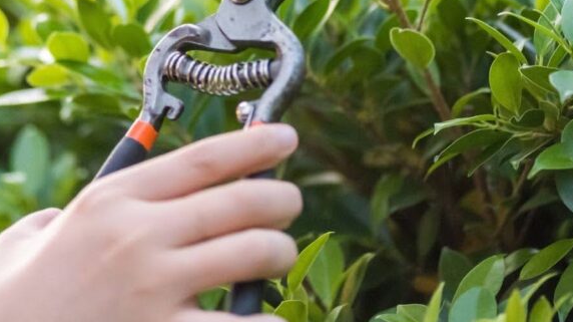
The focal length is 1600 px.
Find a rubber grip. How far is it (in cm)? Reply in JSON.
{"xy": [248, 288], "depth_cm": 59.7}
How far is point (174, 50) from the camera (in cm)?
65.4
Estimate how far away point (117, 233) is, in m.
0.59
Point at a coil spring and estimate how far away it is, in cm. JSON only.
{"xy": [217, 74], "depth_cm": 62.9}
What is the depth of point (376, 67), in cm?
76.2
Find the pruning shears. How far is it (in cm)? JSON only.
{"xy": [246, 12], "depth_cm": 65.1}
